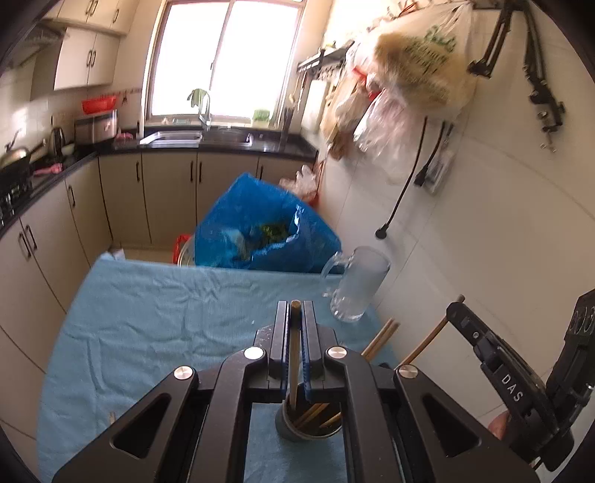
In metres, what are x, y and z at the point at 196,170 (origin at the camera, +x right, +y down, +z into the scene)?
(-0.590, -0.462, 1.213)

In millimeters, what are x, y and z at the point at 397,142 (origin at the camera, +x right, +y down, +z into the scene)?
(273, -282, 517)

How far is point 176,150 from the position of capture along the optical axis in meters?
1.108

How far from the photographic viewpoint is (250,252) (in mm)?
756

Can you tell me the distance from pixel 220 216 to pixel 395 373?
67.3 cm

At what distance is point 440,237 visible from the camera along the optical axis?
453 mm

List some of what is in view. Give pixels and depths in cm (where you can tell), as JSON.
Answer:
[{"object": "dark round holder", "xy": [297, 431], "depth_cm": 20.1}, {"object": "blue tablecloth", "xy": [148, 316], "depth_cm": 36.5}, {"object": "clear glass mug", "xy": [356, 286]}, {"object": "wooden chopstick", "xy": [294, 352]}, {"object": "blue plastic bag", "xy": [260, 222], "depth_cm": 77.5}]

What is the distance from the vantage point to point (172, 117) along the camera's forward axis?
4.827ft

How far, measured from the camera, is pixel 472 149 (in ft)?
1.120

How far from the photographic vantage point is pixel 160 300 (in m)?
0.402

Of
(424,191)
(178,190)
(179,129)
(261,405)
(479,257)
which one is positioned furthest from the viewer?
(179,129)

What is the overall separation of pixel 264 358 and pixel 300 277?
47.9 cm

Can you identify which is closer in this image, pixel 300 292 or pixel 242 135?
pixel 300 292

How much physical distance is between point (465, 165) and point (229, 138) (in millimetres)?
1327

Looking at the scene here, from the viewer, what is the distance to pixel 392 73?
32.6 centimetres

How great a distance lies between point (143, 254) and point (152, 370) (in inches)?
56.20

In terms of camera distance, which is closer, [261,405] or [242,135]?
[261,405]

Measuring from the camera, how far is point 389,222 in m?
0.617
